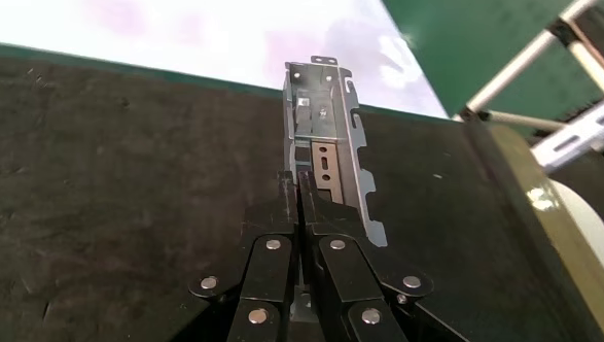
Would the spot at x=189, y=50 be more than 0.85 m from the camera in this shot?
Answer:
nope
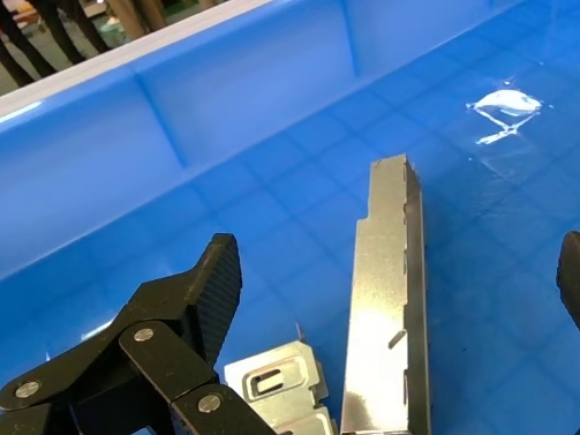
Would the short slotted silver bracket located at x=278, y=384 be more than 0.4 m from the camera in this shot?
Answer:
nope
